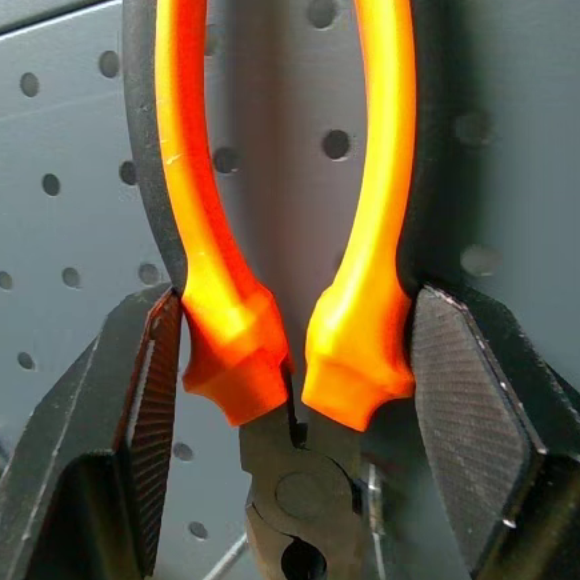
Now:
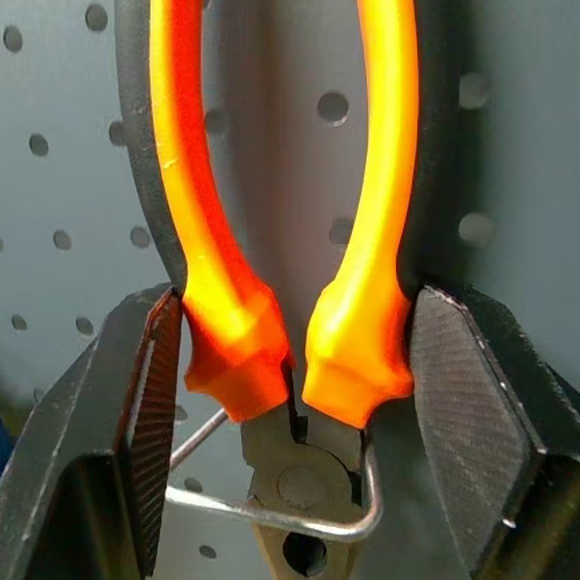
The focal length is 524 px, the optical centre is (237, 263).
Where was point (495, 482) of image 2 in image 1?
on the gripper
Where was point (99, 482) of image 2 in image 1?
on the gripper
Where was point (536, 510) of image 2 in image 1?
on the gripper
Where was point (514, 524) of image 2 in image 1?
on the gripper
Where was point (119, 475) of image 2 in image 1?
on the gripper
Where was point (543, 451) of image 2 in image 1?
on the gripper
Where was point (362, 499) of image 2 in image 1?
on the gripper
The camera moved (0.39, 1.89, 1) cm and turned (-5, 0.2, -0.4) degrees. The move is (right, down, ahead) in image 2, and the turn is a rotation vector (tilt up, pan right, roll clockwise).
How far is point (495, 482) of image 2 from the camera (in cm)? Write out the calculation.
Same point in image 1: it moves with the camera, so can't triangulate
Depth by eye: about 6.4 cm
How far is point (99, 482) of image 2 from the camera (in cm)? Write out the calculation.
Same point in image 1: it moves with the camera, so can't triangulate
Depth by eye: about 6.1 cm
